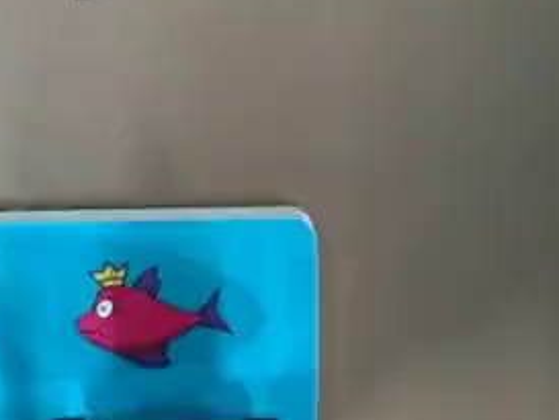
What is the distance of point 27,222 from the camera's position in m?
0.15

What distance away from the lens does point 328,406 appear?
175 millimetres

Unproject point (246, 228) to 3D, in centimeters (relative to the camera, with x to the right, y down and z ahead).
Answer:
(-0.7, 0.4, 15.7)

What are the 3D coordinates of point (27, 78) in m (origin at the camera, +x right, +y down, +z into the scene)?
(-0.048, -0.025, 0.147)

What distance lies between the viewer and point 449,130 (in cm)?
15.6

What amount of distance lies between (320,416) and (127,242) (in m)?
0.06

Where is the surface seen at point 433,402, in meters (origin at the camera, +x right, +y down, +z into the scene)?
(0.033, 0.041, 0.176)

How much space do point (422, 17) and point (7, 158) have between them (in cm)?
8.4

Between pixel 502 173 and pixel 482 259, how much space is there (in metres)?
0.02

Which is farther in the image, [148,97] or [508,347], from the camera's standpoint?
[508,347]

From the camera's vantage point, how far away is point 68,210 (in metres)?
0.16

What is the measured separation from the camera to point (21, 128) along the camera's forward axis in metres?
0.15

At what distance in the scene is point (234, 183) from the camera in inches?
6.16

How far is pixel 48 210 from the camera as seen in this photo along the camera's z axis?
0.16 meters

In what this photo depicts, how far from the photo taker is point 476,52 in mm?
151

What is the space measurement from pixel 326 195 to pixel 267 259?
17mm

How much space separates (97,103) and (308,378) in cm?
7.2

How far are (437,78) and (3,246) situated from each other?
91 millimetres

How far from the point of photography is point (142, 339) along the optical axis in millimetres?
164
